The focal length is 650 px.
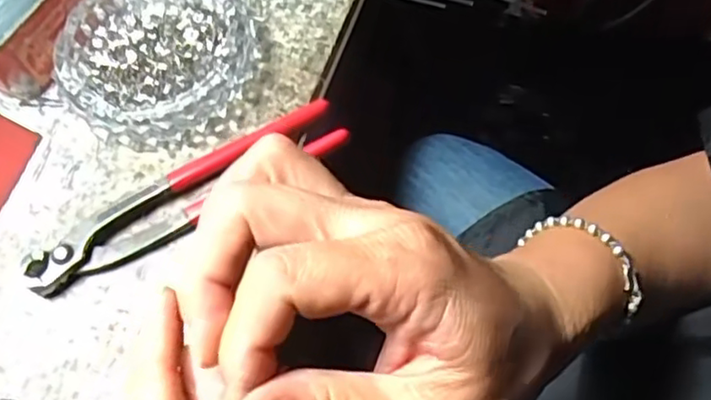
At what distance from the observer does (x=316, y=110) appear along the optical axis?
0.410 metres

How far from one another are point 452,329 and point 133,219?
10.67 inches

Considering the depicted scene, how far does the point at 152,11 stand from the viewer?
450 mm

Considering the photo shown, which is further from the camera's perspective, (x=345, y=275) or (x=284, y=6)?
(x=284, y=6)

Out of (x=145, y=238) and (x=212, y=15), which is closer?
(x=145, y=238)

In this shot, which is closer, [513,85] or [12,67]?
[12,67]

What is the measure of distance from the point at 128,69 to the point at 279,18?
0.107 m

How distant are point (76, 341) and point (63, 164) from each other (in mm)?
117

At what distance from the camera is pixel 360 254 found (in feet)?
0.548

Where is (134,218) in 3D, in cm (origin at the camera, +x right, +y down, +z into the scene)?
(-13.1, 1.1, 39.1)

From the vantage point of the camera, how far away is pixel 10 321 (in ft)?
1.221

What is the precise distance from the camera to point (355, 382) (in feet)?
0.574

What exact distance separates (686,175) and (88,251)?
1.072 feet

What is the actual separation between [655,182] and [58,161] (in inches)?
13.85

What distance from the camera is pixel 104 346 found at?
1.187 feet

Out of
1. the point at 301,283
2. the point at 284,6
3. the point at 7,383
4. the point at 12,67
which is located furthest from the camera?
the point at 284,6

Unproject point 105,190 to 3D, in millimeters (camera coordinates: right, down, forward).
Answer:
(-154, -6, 406)

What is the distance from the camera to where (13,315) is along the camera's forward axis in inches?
14.70

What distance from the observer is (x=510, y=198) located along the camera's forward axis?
0.527m

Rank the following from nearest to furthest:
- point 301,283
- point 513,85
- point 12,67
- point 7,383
point 301,283, point 7,383, point 12,67, point 513,85

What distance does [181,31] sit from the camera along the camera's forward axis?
44.3 cm

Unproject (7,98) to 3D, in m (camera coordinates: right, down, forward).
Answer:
(-0.232, -0.068, 0.442)

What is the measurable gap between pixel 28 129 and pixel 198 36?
126mm
